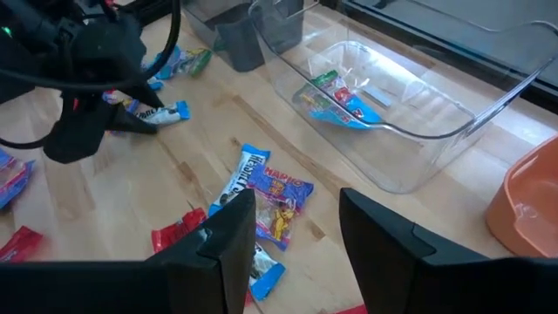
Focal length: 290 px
Does the TCP fall short of the orange bin seen at (521, 201) after 7 cm along its heading?
=> Yes
Please give the horizontal and the vertical move that line up the jaws with the orange bin seen at (521, 201).
=> 20.4 cm to the right; 7.1 cm down
